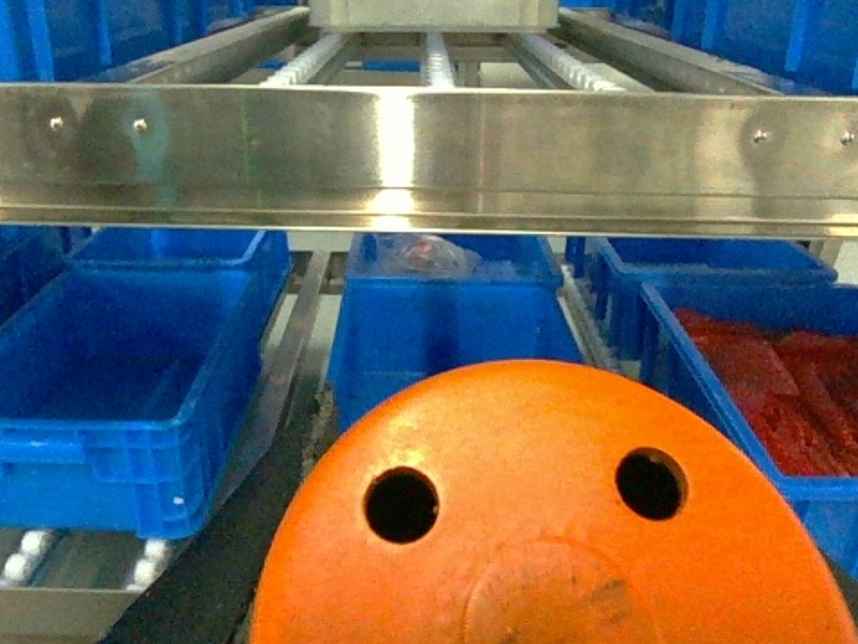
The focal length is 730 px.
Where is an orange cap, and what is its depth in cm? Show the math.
Pixel: (547, 544)
Edges: (285, 514), (795, 514)
Size in the image = 795 - 285 = 510 px
Real size: about 5.2 cm
Distance from the camera = focal length * real size / size in the image = 730 * 5.2 / 510 = 7.4 cm
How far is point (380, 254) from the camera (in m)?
1.397
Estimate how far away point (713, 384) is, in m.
0.883
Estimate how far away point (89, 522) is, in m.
0.847
